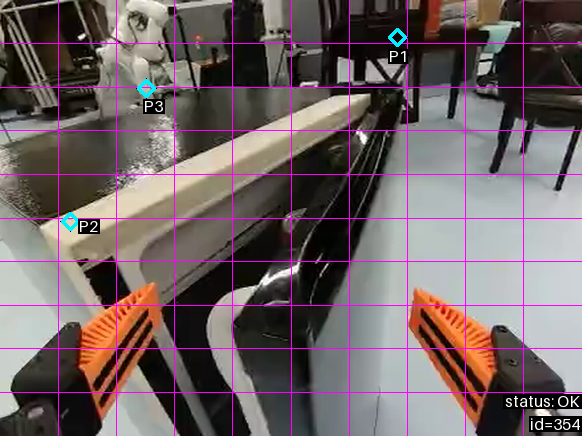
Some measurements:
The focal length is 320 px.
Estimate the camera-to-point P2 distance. 22.0 cm.
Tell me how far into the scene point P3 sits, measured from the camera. Roughly 227.5 cm.
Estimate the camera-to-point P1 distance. Maybe 191.3 cm.
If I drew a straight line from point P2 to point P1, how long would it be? They're about 216.1 cm apart.
